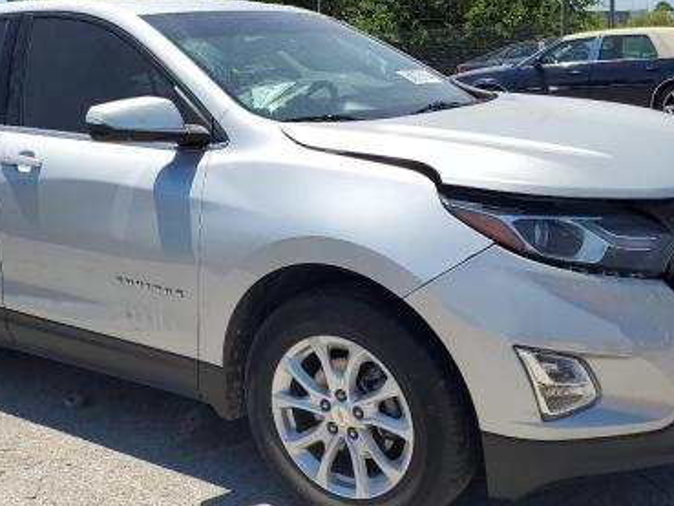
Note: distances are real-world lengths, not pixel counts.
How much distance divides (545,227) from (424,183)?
1.23 feet

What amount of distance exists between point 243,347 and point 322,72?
1160 mm

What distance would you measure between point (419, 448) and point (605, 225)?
838 mm

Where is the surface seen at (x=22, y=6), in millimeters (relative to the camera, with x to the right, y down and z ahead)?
(-1346, -1059, 4167)

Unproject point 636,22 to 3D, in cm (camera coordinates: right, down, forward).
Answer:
(1004, -776, 3444)

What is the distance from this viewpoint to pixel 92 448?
3.91 m

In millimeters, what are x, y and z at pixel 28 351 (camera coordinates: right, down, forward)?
(-1295, 415, 4096)

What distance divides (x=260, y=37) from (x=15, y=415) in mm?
1943

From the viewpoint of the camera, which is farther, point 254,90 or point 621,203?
point 254,90

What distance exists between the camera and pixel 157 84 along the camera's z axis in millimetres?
3615

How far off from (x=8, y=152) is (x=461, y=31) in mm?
24844

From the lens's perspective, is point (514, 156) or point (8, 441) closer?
point (514, 156)

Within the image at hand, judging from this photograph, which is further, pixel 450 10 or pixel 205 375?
pixel 450 10

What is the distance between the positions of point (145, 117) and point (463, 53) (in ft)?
81.0

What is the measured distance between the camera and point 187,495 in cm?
350

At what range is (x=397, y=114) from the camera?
144 inches

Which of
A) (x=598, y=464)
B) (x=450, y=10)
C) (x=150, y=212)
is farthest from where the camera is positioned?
(x=450, y=10)

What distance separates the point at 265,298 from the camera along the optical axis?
331cm

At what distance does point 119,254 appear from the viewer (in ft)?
11.7

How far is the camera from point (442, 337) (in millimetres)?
2898

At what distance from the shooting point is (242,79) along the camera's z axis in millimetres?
3602

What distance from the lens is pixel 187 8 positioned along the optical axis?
4019 mm

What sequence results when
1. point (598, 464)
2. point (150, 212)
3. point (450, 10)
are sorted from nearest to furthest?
point (598, 464) < point (150, 212) < point (450, 10)
